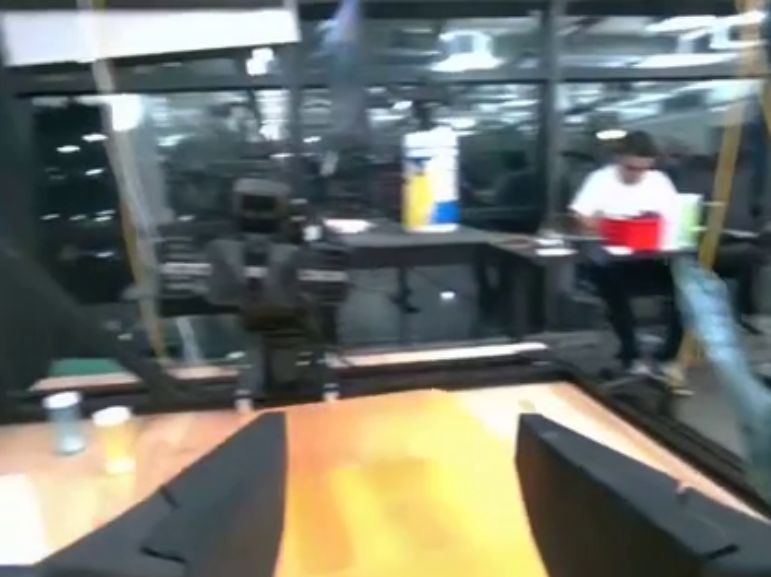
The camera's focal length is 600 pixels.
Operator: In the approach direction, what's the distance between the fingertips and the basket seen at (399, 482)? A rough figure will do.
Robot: Around 0.36 meters forward.
